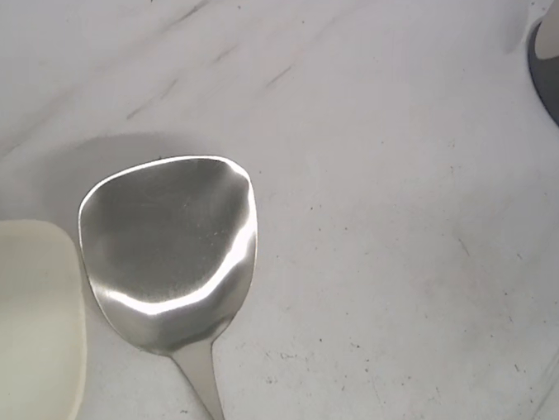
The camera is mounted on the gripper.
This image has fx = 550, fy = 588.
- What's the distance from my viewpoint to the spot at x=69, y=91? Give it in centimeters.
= 32.2
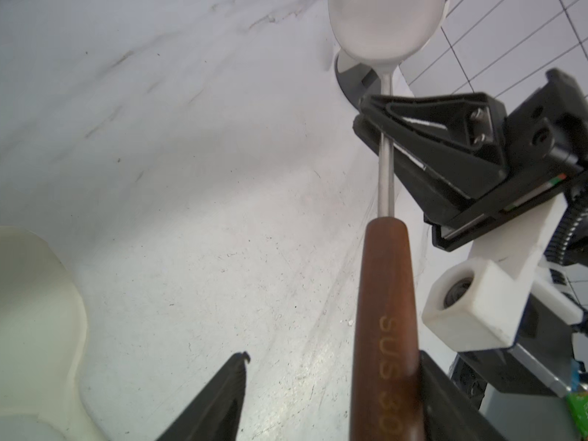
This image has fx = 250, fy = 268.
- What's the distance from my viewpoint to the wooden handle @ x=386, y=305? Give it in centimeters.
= 8.4
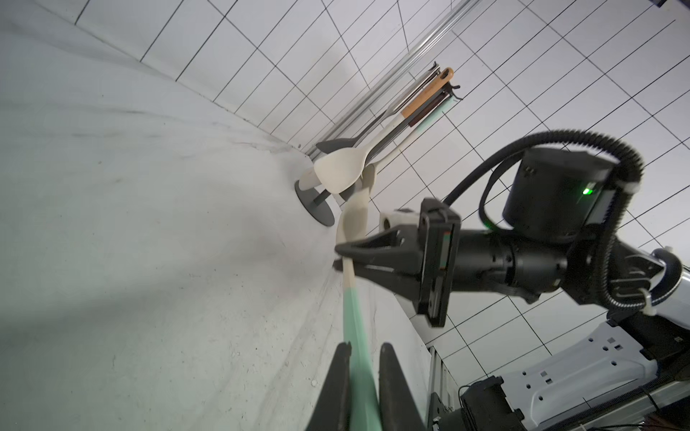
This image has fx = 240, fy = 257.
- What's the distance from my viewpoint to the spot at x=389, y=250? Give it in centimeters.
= 21.0
